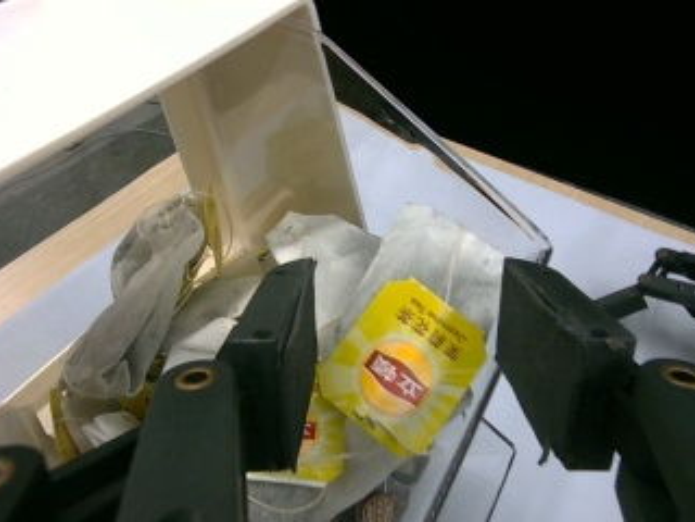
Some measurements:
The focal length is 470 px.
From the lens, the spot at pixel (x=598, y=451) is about 7 centimeters away.
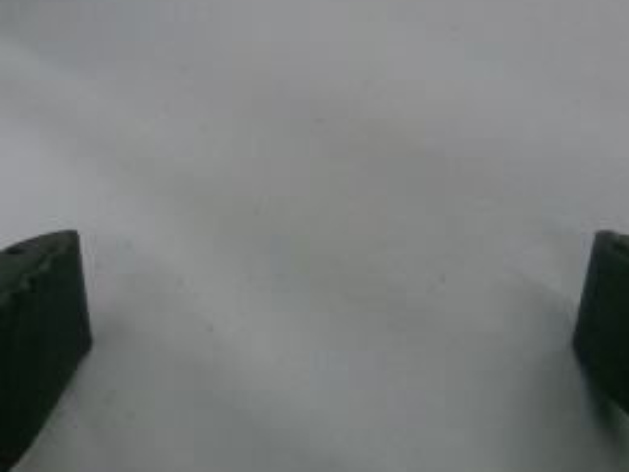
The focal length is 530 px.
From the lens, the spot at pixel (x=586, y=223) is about 13 centimeters away.
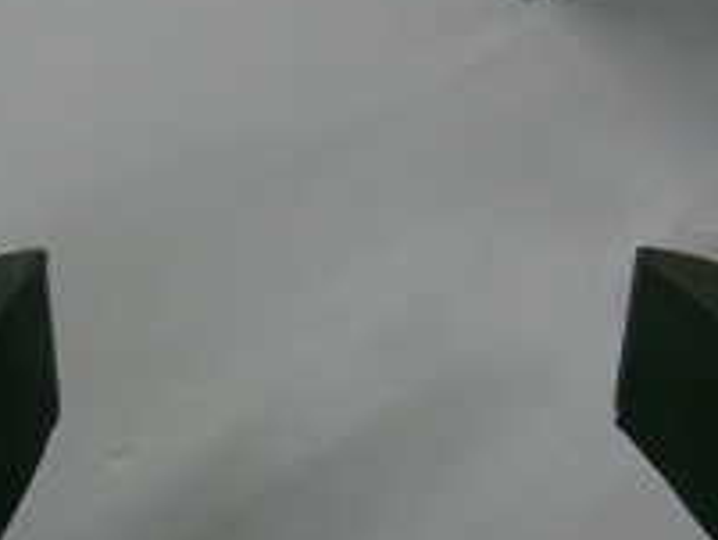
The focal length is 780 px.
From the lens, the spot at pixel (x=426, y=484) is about 14 centimeters away.
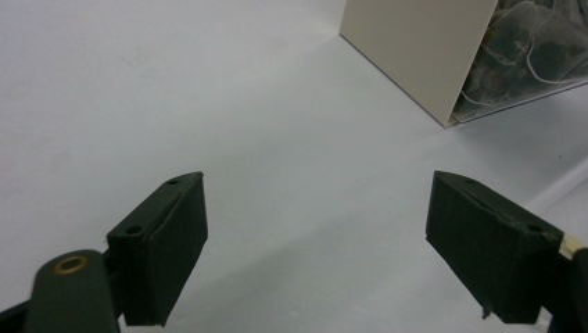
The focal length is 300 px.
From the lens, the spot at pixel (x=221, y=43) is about 23 centimeters away.
